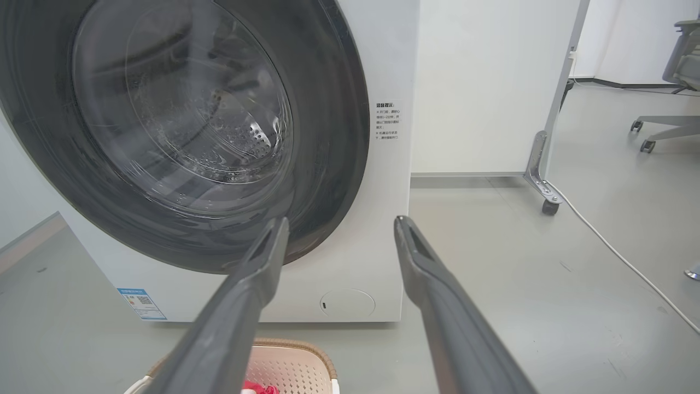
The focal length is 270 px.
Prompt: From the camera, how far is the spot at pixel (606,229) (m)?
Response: ~0.844 metres

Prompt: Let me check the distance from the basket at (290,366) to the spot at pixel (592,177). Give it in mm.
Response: ~1408 millimetres

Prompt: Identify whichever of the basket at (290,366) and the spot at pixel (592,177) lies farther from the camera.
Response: the spot at pixel (592,177)

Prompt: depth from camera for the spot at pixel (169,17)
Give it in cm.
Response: ~31.6 centimetres

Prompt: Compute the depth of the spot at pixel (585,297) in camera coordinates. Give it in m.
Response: ~0.647 metres

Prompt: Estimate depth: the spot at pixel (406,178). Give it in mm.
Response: ~403 millimetres

